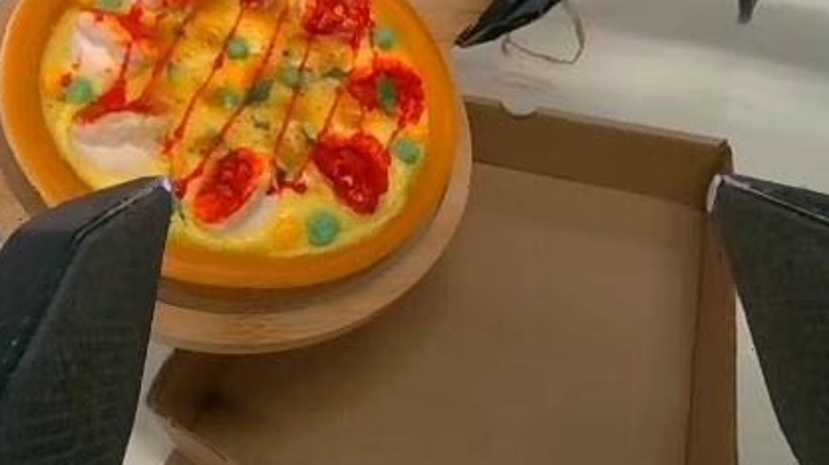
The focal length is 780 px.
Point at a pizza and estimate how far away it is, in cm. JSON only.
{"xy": [233, 66], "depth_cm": 29.3}
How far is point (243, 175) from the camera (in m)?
0.267
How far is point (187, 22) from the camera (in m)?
0.296
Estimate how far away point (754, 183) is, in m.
0.094
